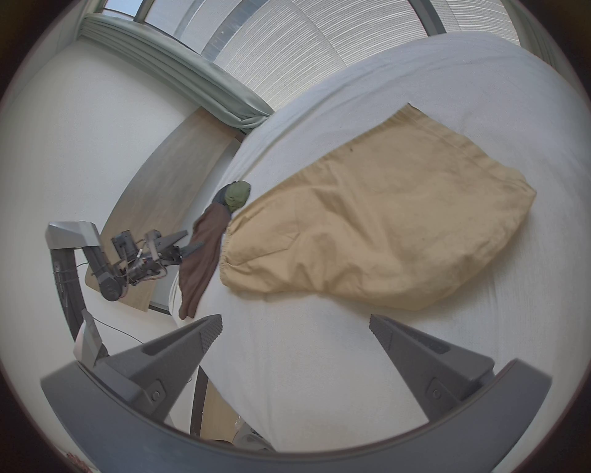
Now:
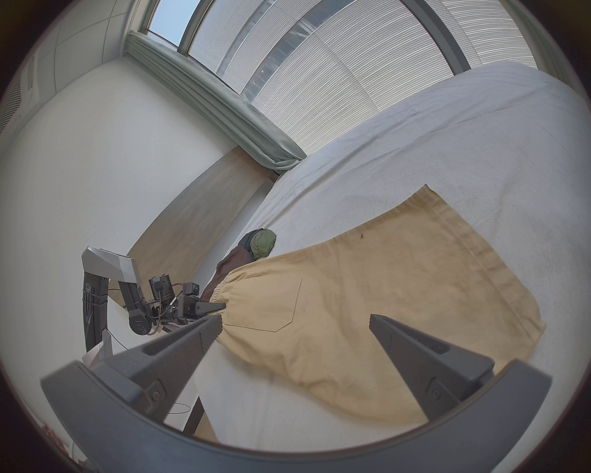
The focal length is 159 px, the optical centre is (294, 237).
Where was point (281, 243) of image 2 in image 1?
[257, 189]
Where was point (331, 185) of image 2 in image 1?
[302, 130]
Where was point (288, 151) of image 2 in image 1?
[255, 107]
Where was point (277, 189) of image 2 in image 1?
[246, 146]
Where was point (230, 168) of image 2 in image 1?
[193, 131]
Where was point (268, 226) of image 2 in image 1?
[241, 179]
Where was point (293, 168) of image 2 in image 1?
[261, 124]
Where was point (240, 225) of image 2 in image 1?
[211, 188]
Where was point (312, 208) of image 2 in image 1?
[285, 152]
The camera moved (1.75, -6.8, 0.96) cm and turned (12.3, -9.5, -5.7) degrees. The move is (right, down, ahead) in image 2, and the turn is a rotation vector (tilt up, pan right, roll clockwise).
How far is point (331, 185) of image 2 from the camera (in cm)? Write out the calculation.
Same point in image 1: (302, 130)
Lens distortion: too large to triangulate
Estimated depth ≈ 50.3 cm
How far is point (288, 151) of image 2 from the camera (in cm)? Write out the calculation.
Same point in image 1: (255, 107)
Lens distortion: too large to triangulate
Estimated depth ≈ 121.1 cm
